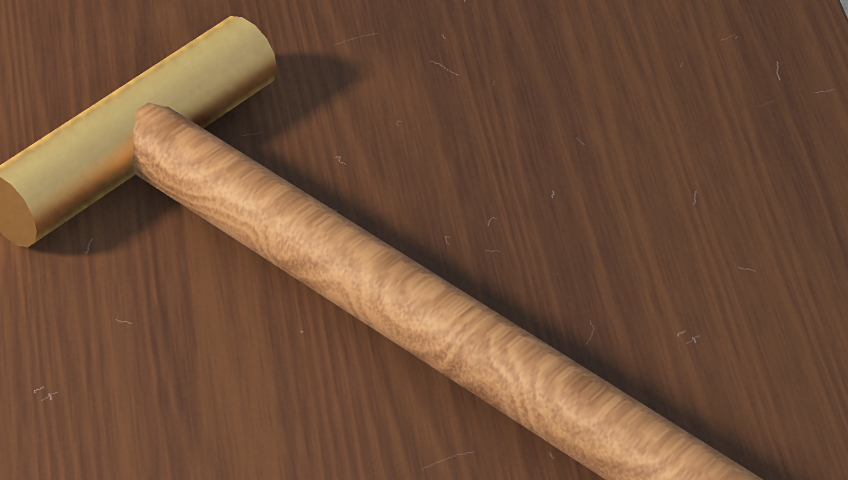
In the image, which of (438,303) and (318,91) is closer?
(438,303)

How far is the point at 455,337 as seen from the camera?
0.768m

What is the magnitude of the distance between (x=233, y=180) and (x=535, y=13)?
0.159 metres

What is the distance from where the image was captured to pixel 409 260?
0.789 meters

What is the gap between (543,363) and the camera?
757 mm

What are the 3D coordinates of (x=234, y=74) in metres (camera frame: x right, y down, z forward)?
(-0.063, -0.055, 0.856)

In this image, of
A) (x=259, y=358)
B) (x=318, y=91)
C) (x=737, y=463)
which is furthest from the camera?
(x=318, y=91)

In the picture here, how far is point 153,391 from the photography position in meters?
0.778

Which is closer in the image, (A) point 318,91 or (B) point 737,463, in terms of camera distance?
(B) point 737,463

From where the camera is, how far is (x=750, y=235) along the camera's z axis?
838 millimetres

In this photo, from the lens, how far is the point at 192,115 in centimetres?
84.6

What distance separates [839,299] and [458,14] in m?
0.184

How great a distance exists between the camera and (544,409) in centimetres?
75.2

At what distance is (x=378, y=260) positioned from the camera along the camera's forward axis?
786mm

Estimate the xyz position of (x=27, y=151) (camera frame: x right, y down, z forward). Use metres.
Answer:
(-0.126, -0.028, 0.817)

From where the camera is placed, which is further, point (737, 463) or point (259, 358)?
point (259, 358)

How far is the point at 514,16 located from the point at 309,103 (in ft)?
0.288

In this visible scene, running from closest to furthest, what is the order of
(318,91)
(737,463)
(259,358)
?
(737,463), (259,358), (318,91)

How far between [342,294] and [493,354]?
0.184 ft

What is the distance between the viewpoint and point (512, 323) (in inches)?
30.38

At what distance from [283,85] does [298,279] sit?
10.5 cm

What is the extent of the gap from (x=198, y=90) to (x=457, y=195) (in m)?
0.092

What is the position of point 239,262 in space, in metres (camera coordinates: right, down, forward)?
(-0.059, 0.007, 0.820)
